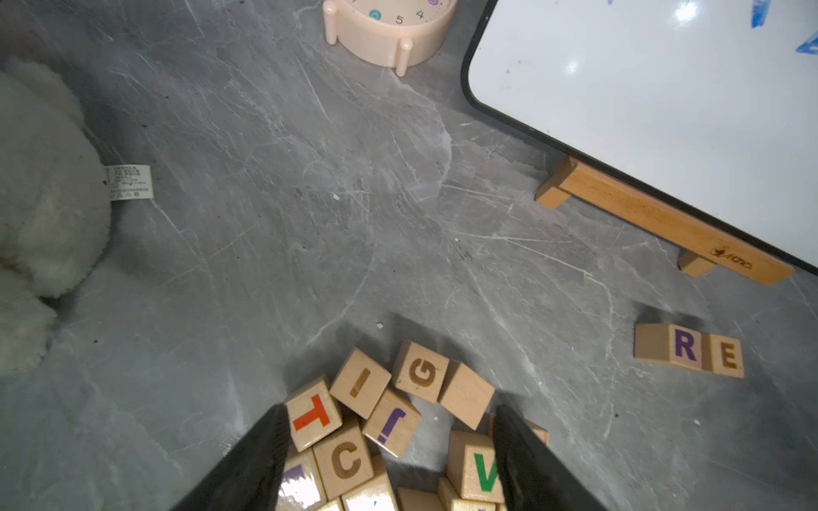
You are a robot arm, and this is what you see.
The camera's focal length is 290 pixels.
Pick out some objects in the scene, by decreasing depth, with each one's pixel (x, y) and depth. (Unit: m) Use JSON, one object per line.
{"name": "wooden letter block", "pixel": [690, 263], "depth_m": 0.269}
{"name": "wooden letter block", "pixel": [721, 355], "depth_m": 0.231}
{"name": "wooden letter block", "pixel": [672, 345], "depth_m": 0.226}
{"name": "wooden stand", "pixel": [707, 246], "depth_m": 0.222}
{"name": "wooden letter block", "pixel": [465, 394], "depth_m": 0.191}
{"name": "wooden letter block", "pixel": [419, 371], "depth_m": 0.190}
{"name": "wooden letter block", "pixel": [359, 384], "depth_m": 0.183}
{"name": "wooden letter block", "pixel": [472, 469], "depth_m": 0.182}
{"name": "wooden letter block", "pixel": [393, 423], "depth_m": 0.181}
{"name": "wooden letter block", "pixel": [313, 414], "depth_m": 0.175}
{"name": "wooden letter block", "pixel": [344, 460], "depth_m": 0.173}
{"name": "wooden letter block", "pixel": [301, 488], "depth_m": 0.167}

